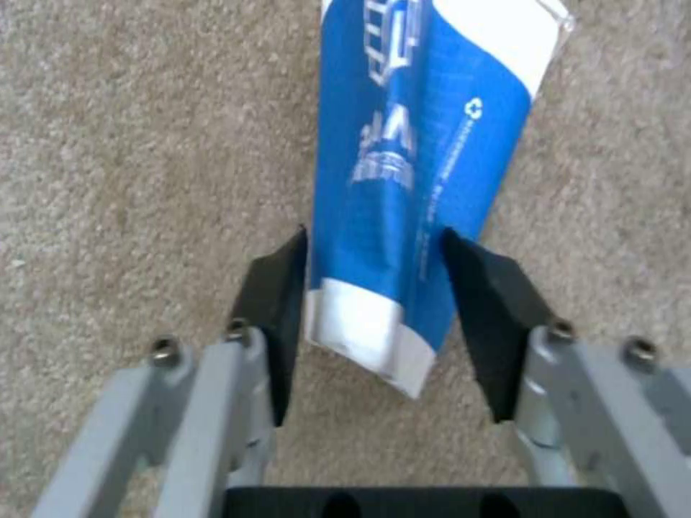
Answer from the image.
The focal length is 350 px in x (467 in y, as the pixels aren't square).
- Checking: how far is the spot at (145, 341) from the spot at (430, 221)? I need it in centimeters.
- 12.1cm
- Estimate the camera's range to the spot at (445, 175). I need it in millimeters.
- 127mm
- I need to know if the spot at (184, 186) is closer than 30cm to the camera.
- yes
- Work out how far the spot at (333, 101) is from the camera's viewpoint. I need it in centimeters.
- 11.9cm
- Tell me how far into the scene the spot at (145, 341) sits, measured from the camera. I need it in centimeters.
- 14.4cm
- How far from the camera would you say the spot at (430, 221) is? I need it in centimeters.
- 12.6cm
